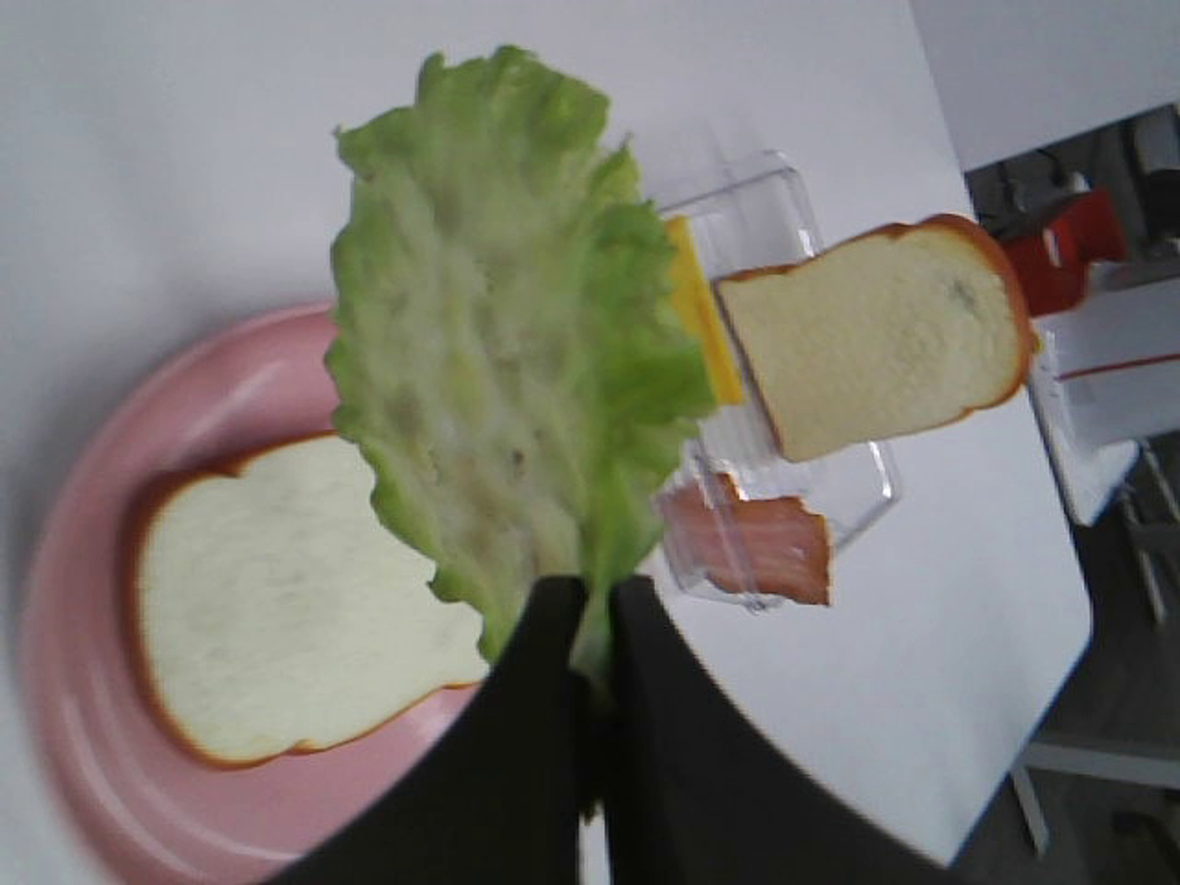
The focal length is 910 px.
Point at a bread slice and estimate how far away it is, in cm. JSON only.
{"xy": [895, 332], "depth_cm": 43.8}
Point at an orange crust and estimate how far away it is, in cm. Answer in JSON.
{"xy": [161, 487], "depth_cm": 28.5}
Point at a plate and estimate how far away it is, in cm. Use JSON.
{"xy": [170, 819], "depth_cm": 27.9}
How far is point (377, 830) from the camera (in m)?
0.066
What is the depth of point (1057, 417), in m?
1.841
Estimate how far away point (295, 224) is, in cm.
34.1
